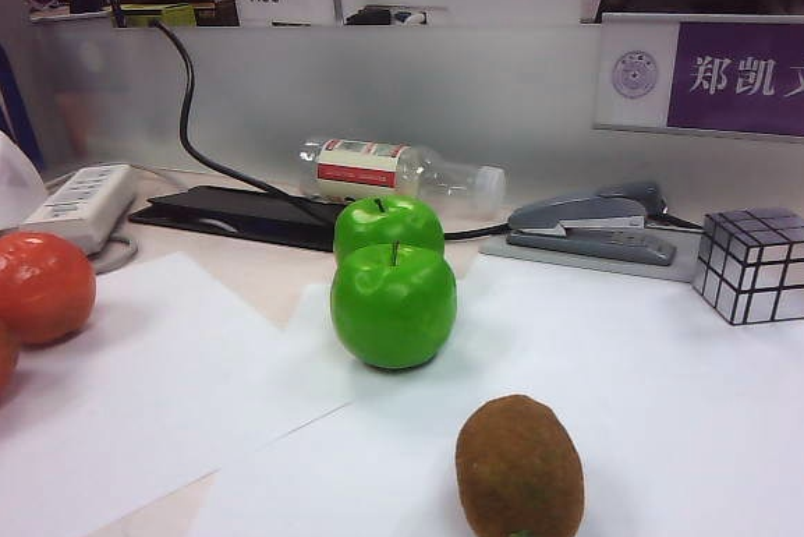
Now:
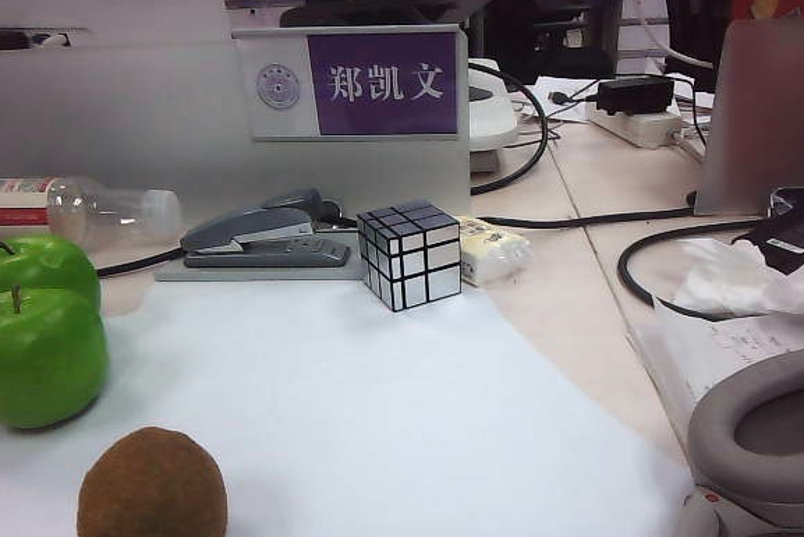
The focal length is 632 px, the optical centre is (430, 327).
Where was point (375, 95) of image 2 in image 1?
[741, 89]
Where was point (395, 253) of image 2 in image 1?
[752, 262]
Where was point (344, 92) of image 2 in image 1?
[706, 84]
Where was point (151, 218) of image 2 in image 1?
[480, 193]
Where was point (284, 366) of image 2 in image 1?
[613, 359]
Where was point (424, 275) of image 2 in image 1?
[776, 291]
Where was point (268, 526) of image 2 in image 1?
[610, 520]
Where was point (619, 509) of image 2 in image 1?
out of view
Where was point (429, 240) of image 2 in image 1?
[794, 254]
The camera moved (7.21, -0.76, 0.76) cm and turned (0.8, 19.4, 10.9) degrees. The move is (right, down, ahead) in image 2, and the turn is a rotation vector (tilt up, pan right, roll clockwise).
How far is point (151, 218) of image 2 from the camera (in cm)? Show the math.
In image 1: (480, 193)
Lens distortion: small
Without the rotation = (480, 193) rotated by (-0.8, -19.4, -10.9) degrees = (237, 211)
Parallax in x = 237 - 151 = 86 px
Pixels from centre = 237 - 430 = -193 px
Depth = (focal length · move right - pixels from centre · move ahead) / parallax = (632 · 7.21 - (-193) · 0.76) / 86 = (4556.72 - (-146.68)) / 86 = 4703.4 / 86 = 54.7 cm
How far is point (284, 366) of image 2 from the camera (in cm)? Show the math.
In image 1: (613, 359)
Lens distortion: small
Without the rotation = (613, 359) rotated by (-0.8, -19.4, -10.9) degrees = (399, 353)
Parallax in x = 399 - 284 = 115 px
Pixels from centre = 399 - 430 = -31 px
Depth = (focal length · move right - pixels from centre · move ahead) / parallax = (632 · 7.21 - (-31) · 0.76) / 115 = (4556.72 - (-23.56)) / 115 = 4580.28 / 115 = 39.8 cm
